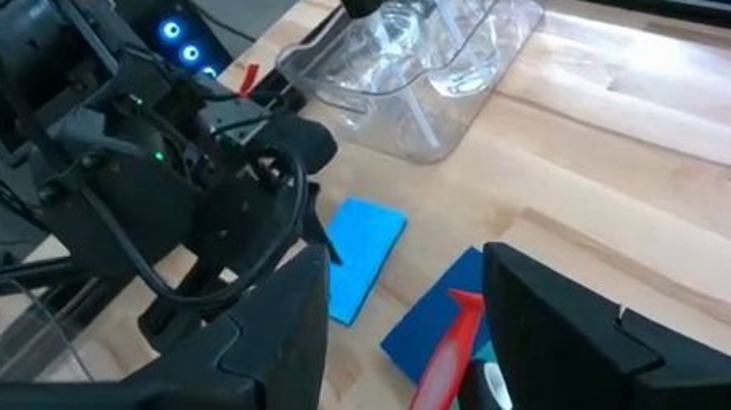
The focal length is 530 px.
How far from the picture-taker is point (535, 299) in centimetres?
8.3

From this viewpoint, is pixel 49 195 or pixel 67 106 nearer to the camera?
pixel 49 195

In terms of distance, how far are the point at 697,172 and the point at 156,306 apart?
39.5cm

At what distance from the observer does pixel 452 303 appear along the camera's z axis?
0.39m

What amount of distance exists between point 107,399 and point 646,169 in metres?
0.43

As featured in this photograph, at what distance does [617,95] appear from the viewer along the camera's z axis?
1.462ft

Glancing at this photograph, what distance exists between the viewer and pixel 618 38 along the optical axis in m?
0.48

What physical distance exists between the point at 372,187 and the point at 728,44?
0.33m

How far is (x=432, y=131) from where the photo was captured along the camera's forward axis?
46.6 centimetres

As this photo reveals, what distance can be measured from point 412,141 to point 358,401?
0.22 m

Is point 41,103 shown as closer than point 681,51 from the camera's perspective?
Yes

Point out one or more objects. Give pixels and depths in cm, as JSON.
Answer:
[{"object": "red brush handle", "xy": [439, 365], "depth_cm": 27.9}]

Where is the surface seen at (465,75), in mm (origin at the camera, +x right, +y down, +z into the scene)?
(89, -115, 466)

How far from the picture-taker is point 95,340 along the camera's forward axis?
541mm

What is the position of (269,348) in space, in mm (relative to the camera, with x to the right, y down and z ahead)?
(-12, 17, 64)

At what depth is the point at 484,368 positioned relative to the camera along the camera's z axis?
0.28m

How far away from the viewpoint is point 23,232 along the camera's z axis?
156.7 centimetres

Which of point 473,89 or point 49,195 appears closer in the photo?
point 49,195
